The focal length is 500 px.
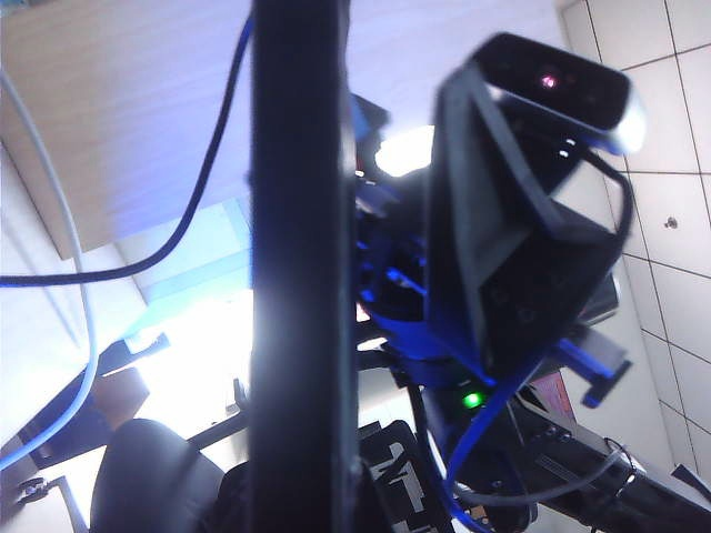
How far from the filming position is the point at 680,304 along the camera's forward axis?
304.2 centimetres

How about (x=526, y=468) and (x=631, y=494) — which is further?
(x=631, y=494)

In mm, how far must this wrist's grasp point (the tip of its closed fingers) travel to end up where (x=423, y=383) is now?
203

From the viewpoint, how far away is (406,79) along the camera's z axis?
1.501 feet

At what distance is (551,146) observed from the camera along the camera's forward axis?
0.218 m

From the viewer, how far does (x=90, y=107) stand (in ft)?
1.424

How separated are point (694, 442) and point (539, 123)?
13.111 feet

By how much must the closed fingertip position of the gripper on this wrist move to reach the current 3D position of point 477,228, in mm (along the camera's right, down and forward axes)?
(41, -49, 50)

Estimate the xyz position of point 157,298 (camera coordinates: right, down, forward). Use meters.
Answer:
(-0.243, 0.035, 0.591)

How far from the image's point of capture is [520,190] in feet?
0.486

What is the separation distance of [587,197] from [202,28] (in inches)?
108.63

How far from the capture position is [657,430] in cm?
350.6

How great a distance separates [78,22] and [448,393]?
416 millimetres

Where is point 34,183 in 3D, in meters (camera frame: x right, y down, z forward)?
(-0.288, -0.074, 0.443)

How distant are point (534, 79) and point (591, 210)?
2.893m

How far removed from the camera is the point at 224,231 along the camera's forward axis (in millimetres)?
579

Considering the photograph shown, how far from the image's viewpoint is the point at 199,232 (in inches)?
22.66

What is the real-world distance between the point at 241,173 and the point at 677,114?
2.724 metres

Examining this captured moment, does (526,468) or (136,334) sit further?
(136,334)

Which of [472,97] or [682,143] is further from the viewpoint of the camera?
[682,143]

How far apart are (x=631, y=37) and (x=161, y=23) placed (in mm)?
2701

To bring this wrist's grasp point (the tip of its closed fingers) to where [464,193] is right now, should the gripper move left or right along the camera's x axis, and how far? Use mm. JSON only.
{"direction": "right", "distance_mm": 36}

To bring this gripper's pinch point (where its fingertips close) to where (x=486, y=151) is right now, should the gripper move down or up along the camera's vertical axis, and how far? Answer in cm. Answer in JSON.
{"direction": "up", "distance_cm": 6.9}

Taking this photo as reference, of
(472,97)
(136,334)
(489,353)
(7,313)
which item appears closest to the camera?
(472,97)

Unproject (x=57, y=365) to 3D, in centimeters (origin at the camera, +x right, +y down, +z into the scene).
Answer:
(-24.0, 7.6, 39.6)

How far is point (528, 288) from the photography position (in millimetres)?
162

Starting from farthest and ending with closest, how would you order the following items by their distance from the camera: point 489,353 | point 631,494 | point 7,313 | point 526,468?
point 7,313, point 631,494, point 526,468, point 489,353
